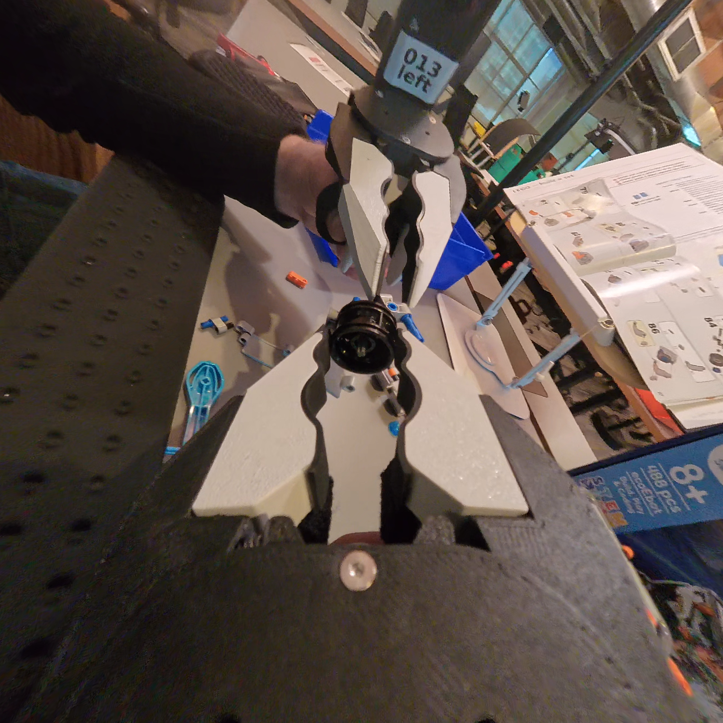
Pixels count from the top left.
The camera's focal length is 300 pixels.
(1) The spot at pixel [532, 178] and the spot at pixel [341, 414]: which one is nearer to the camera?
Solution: The spot at pixel [341, 414].
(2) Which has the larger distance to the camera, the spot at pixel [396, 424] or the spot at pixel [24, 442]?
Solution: The spot at pixel [396, 424].
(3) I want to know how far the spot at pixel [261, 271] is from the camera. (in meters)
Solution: About 0.335 metres.
